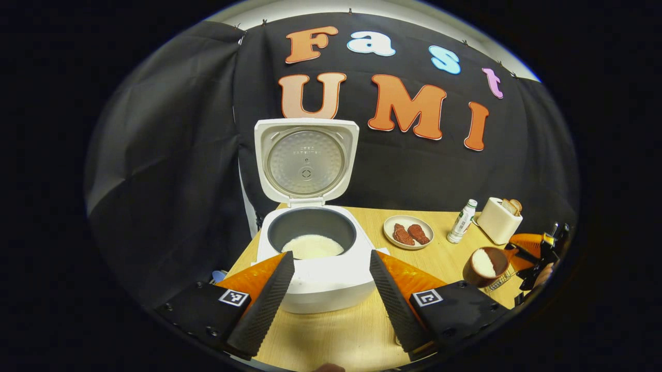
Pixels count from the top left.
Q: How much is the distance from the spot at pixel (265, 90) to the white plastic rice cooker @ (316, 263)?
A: Looks like 903 mm.
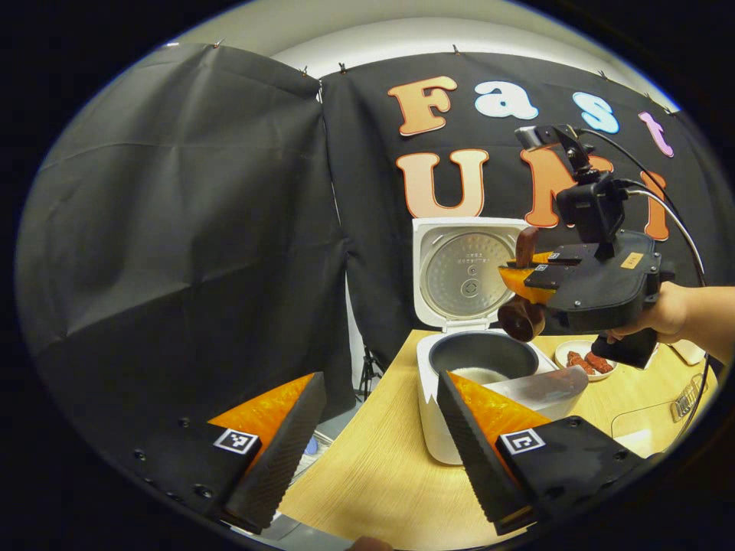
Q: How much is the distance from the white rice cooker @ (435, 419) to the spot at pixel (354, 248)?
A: Looks like 842 mm.
